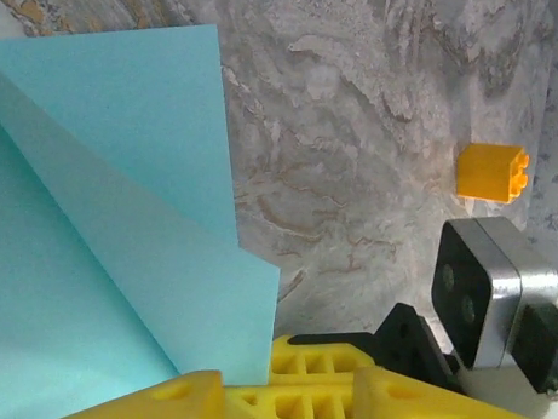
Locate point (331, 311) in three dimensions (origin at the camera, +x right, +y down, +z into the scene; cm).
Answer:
(2.7, 5.4, 24.9)

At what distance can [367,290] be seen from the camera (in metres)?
0.28

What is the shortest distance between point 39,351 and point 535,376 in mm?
145

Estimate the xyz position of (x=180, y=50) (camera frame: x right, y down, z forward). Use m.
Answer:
(-0.031, -0.050, 0.149)

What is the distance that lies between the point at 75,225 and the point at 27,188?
0.049ft

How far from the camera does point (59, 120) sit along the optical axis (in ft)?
0.41

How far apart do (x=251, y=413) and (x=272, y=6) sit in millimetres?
146

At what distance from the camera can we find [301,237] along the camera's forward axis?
21.7cm

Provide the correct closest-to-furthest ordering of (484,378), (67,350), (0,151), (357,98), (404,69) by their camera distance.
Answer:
(0,151) < (67,350) < (484,378) < (357,98) < (404,69)

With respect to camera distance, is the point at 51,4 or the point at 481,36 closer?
the point at 51,4

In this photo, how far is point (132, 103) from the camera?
0.14m

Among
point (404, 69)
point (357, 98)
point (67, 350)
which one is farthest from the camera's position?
point (404, 69)

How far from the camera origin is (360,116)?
23.8 centimetres

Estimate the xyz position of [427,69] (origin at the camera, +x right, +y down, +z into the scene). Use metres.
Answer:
(0.091, -0.085, 0.289)

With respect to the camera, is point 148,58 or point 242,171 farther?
point 242,171

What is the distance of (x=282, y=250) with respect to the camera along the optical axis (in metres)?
0.21

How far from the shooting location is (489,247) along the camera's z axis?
0.16 meters

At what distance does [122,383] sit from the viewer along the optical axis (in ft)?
0.50

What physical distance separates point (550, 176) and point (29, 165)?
660 millimetres

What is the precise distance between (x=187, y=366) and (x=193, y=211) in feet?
0.17

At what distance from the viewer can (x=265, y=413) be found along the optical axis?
16.1cm

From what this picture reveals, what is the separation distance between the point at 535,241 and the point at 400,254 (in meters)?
0.45

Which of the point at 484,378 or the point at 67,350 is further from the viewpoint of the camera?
the point at 484,378
